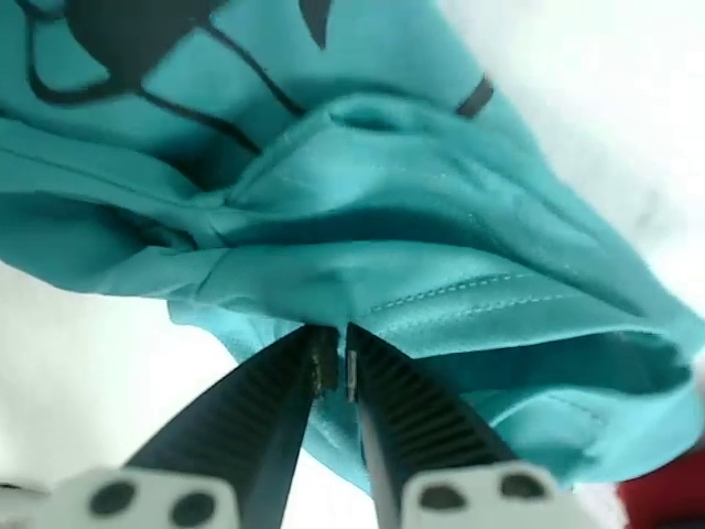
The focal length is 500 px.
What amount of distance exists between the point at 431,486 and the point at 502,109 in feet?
0.288

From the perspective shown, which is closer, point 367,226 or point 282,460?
point 282,460

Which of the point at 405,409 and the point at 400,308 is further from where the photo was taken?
the point at 400,308

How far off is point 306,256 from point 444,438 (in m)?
0.057

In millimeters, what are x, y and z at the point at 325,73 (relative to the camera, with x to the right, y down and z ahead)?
(-9, -46, 119)

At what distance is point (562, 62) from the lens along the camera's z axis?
0.116 m

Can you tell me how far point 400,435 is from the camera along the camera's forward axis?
0.090 metres

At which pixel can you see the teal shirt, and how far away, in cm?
(397, 220), 13.0 cm

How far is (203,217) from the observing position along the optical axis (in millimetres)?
123

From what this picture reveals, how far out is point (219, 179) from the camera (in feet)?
0.436

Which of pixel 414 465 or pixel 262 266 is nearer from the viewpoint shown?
pixel 414 465

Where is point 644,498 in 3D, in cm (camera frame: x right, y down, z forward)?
(9.9, 8.2, 17.4)

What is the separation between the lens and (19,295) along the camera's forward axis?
0.577 feet

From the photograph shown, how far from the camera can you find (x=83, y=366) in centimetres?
19.1

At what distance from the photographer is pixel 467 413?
0.095m

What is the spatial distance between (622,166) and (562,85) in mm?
27

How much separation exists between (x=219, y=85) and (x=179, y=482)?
9.0 cm

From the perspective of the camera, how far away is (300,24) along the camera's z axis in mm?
115
